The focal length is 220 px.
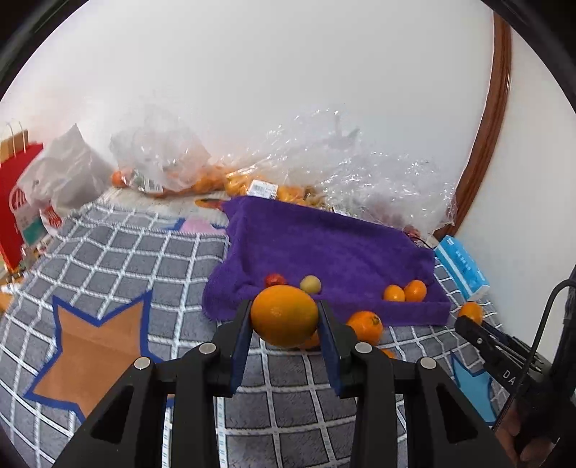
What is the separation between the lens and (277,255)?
11.87 inches

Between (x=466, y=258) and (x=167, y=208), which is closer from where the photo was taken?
(x=167, y=208)

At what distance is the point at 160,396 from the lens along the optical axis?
5.7cm

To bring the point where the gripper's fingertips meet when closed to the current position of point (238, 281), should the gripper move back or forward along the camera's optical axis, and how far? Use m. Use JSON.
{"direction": "forward", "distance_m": 0.066}

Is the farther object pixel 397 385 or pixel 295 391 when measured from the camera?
pixel 295 391

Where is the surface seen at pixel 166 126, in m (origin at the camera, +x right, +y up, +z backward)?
(-0.167, 0.175, -0.245)

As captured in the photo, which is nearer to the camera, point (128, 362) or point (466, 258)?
point (128, 362)

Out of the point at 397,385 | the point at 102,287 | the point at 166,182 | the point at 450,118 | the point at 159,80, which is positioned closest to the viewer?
the point at 397,385

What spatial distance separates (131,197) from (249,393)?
0.367m

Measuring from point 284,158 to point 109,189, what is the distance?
1.172 ft

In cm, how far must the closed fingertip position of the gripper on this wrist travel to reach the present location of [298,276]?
15.0

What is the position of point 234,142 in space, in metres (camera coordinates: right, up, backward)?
(-0.108, 0.233, -0.432)

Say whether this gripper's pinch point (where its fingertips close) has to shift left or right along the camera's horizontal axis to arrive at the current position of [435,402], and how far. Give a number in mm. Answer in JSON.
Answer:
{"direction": "right", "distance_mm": 46}

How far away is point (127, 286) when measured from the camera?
0.193 metres

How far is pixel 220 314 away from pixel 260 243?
133mm

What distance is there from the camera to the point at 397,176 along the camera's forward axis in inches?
14.43

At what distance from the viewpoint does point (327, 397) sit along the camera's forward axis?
0.537ft

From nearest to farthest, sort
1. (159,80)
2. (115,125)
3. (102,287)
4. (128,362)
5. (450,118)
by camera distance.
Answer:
(128,362)
(102,287)
(159,80)
(115,125)
(450,118)

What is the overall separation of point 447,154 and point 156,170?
0.742 meters

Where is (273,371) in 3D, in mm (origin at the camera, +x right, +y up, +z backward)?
(-10, -106, -173)

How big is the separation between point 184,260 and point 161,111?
0.220 m

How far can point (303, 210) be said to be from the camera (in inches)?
14.80

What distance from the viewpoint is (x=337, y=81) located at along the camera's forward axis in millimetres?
373

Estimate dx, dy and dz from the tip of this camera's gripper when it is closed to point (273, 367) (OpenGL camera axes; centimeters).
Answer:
(-1.0, -6.9, -4.7)

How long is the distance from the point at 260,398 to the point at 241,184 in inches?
14.51

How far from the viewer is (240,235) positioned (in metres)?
0.263

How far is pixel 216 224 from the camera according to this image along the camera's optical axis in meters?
0.327
